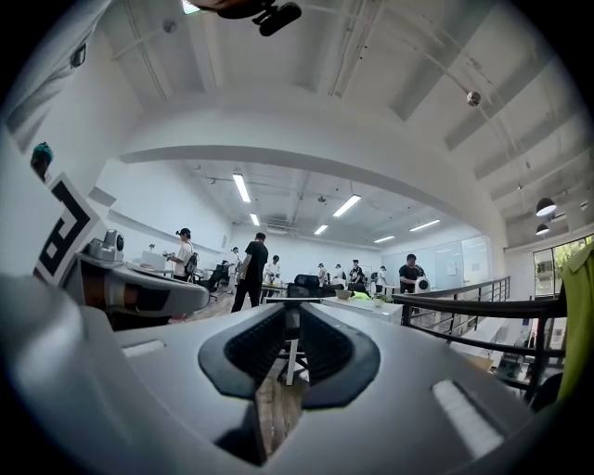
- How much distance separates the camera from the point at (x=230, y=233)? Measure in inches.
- About 224.3 inches.
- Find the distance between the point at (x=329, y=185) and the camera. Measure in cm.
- 371.1 centimetres, roughly.
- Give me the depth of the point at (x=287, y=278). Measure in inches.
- It's roughly 212.0 inches from the lens.
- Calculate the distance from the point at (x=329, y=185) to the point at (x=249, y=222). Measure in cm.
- ~365.7 centimetres
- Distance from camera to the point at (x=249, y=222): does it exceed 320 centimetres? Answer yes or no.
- Yes
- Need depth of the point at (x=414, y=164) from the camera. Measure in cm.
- 134.8 centimetres.
